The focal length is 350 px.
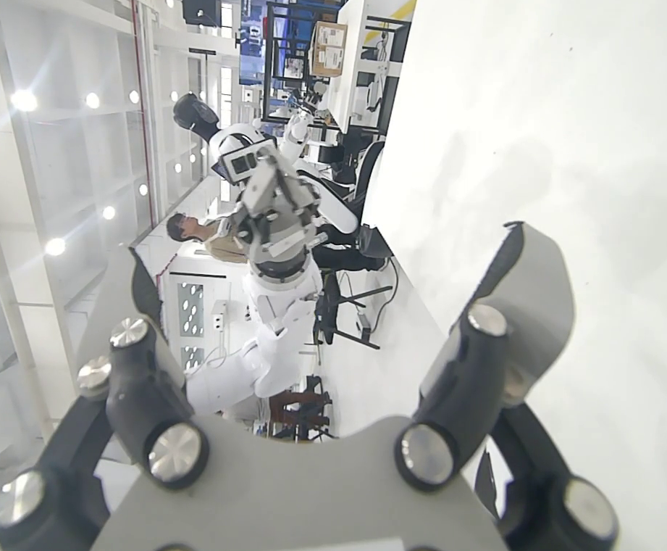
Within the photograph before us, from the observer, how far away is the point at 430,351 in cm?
189.2

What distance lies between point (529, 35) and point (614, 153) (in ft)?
0.456

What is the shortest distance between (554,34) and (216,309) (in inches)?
230.07

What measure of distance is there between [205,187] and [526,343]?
6820mm

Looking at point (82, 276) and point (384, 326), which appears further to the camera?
point (82, 276)

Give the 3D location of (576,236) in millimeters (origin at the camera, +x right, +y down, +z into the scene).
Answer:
(156, -28, 218)

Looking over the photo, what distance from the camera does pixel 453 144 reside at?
363 millimetres

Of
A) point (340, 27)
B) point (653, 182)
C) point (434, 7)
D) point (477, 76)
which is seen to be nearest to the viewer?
point (653, 182)

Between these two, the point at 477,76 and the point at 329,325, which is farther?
the point at 329,325

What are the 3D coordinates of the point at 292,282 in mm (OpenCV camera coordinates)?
(-47, 4, 387)

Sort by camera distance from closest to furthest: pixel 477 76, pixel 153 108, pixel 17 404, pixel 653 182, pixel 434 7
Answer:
pixel 653 182
pixel 477 76
pixel 434 7
pixel 17 404
pixel 153 108

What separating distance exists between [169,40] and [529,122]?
6.944 metres

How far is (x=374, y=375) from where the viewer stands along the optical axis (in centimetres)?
280.8

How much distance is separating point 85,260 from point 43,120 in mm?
2188

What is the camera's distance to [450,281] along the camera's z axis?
363 millimetres

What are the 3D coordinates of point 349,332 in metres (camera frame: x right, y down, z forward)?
(0.168, 0.522, 3.371)

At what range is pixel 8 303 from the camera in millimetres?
4266

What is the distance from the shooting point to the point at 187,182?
20.509 ft

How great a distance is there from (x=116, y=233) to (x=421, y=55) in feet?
21.305

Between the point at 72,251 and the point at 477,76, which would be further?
the point at 72,251

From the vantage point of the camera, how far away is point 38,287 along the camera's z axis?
172.76 inches

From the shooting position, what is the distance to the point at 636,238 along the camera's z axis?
7.21 inches

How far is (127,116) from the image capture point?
527.0cm
